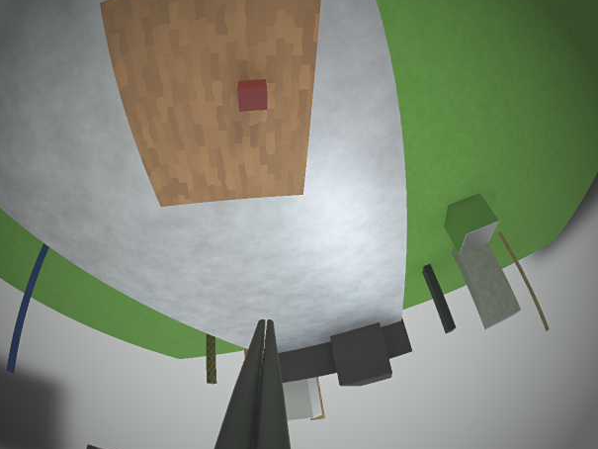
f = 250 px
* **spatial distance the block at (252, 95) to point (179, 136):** 128 mm
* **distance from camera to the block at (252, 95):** 263 mm
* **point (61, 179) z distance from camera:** 304 mm
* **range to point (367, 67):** 283 mm
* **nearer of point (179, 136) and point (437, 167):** Point (179, 136)
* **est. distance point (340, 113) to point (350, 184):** 141 mm
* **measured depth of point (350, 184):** 440 mm
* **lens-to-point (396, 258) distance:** 673 mm
